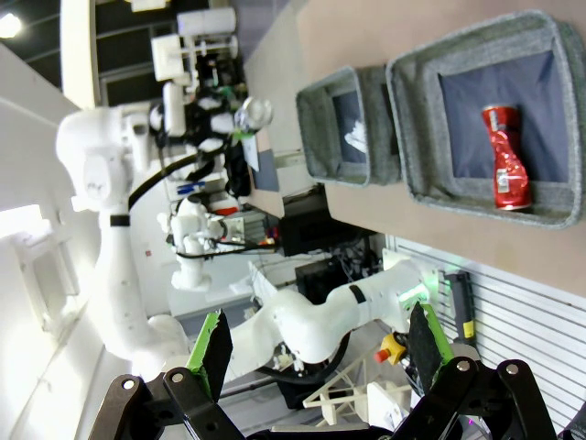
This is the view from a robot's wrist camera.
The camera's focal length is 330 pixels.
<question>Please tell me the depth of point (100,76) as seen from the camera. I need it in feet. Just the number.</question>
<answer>16.1</answer>
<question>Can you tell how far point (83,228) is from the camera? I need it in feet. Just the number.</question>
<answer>11.4</answer>
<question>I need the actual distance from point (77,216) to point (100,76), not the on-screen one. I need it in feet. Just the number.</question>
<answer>10.4</answer>
